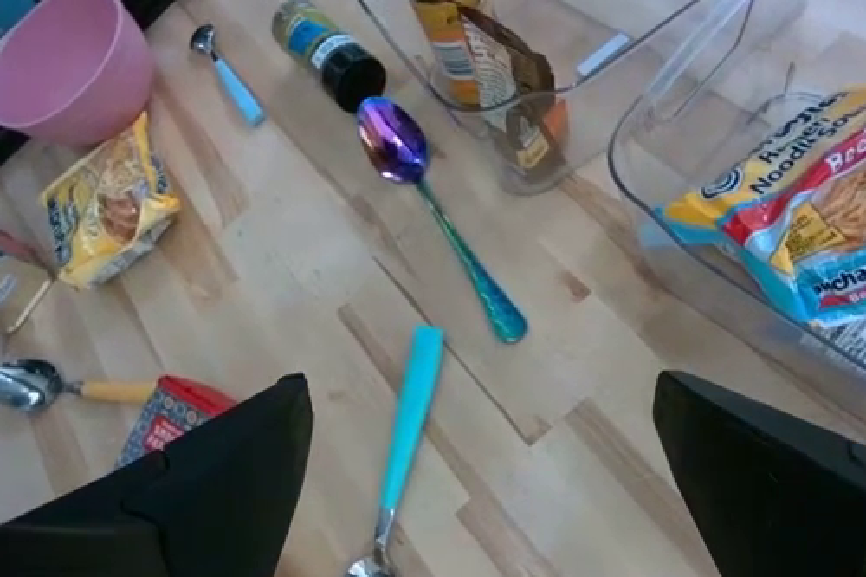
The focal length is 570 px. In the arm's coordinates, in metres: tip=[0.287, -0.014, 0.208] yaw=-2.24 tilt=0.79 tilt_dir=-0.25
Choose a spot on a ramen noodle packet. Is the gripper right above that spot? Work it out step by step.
Ramen noodle packet: at (854, 191)
Spot straight below the gripper: (620, 473)
Error right in the picture ≈ 0.116 m
Error up in the picture ≈ 0.112 m
Picture right, in the arm's axes = (cos(yaw), sin(yaw)) = (cos(-2.24), sin(-2.24)) = (-0.620, -0.784)
Picture up, in the arm's axes = (-sin(yaw), cos(yaw)) = (0.784, -0.620)
Move = error right * picture right + error up * picture up = 0.116 * (-0.620, -0.784) + 0.112 * (0.784, -0.620) = (0.016, -0.160) m
New position = tip + move = (0.287, -0.014) + (0.016, -0.160) = (0.303, -0.174) m
Length of the move = sqrt(0.016^2 + (-0.160)^2) = 0.161 m
Lined up (within 0.02 m)? 0.161 >= 0.02, so no
